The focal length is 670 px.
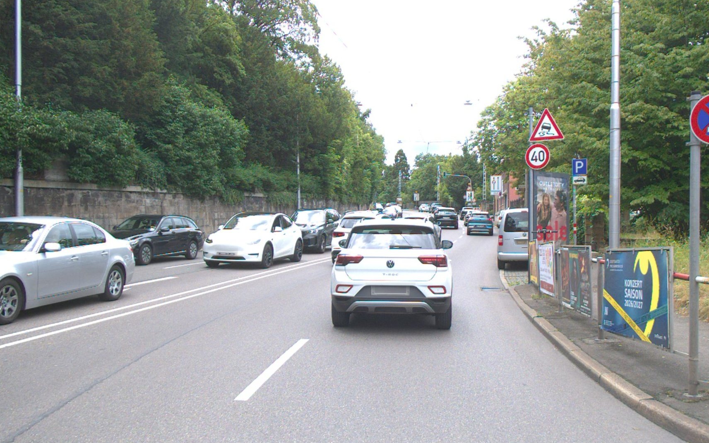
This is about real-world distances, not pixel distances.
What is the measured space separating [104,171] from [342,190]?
36.1m

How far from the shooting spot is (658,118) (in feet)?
60.2

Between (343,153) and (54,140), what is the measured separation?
1449 inches

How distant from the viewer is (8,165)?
19394 millimetres

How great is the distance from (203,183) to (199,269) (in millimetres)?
11448

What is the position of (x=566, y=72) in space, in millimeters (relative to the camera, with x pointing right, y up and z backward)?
(6871, 4594, -21411)

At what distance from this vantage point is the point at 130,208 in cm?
2586

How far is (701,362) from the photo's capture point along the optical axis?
5868mm

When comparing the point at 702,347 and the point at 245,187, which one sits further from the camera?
the point at 245,187

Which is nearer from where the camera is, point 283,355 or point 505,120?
point 283,355

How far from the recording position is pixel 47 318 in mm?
10368

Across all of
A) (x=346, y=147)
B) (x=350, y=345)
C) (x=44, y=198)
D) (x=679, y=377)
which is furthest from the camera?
(x=346, y=147)

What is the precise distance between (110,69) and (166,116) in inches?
183

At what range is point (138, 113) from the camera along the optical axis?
99.3 feet

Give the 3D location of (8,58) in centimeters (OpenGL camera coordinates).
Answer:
(-1002, 449, -1976)

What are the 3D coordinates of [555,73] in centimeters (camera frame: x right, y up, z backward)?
(698, 488, -2299)

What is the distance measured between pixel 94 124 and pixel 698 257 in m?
18.6

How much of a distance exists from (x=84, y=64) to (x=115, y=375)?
1855 cm

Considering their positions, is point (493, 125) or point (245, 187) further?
point (493, 125)

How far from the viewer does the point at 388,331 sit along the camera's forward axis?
9506mm

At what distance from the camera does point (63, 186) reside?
2230 cm

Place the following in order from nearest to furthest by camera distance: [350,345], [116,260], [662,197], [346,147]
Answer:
[350,345], [116,260], [662,197], [346,147]

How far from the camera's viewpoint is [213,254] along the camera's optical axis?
19.6 m
